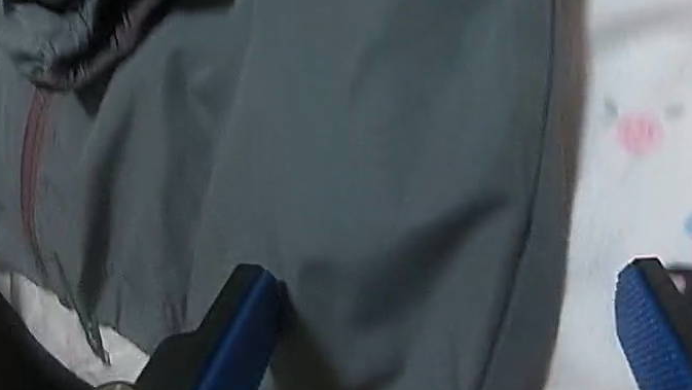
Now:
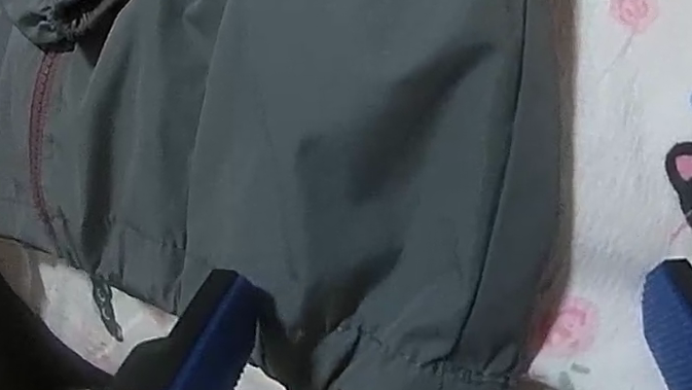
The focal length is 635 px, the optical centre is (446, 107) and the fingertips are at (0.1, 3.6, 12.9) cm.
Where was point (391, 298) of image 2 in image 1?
out of view
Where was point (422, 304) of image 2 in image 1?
out of view
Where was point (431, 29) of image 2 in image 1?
[446, 172]
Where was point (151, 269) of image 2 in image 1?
[148, 325]
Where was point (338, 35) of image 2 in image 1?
[355, 151]
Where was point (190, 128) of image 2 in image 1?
[194, 204]
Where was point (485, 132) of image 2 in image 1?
[491, 275]
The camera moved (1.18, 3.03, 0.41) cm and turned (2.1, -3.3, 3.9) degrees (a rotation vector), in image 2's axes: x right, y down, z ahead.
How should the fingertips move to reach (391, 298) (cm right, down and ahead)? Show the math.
In image 1: out of view, so can't triangulate
Depth by eye ≈ 11.8 cm
Right of the camera ≈ -1.1 cm
Down from the camera ≈ 3.7 cm
From the fingertips = (right, down, depth) - fingertips = (-1.1, 3.7, 11.8) - (0.1, 3.6, 12.9) = (-1.2, 0.1, -1.1) cm
Between the fingers? yes
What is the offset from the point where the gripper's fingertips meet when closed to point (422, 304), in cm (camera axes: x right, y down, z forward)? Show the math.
In image 1: out of view, so can't triangulate
Depth by eye ≈ 11.4 cm
Right of the camera = (x - centre x) × depth / focal length = (422 - 446) × 11.4 / 635 = -0.4 cm
Down from the camera = (y - centre y) × depth / focal length = (304 - 107) × 11.4 / 635 = 3.5 cm
From the fingertips = (right, down, depth) - fingertips = (-0.4, 3.5, 11.4) - (0.1, 3.6, 12.9) = (-0.5, -0.1, -1.5) cm
Between the fingers? yes
